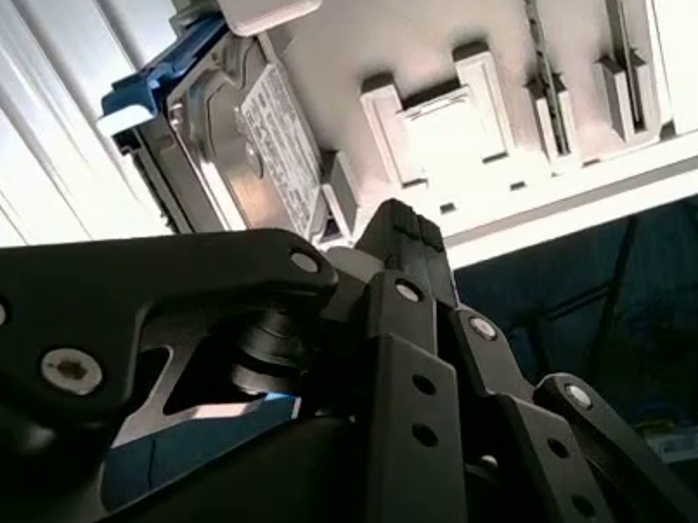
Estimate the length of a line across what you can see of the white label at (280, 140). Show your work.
Physical size: about 6.0 cm
Edges: (255, 84), (312, 210)
Size in the image = sqrt((312 - 255)^2 + (210 - 84)^2) = 138 px
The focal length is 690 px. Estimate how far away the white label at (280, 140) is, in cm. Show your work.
Distance = focal length * physical size / size in the image = 690 * 6.0 / 138 = 30.0 cm
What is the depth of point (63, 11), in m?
0.335
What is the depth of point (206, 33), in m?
0.264
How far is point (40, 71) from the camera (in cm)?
35.2
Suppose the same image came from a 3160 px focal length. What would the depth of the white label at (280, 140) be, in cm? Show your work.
Distance = focal length * physical size / size in the image = 3160 * 6.0 / 138 = 137.4 cm
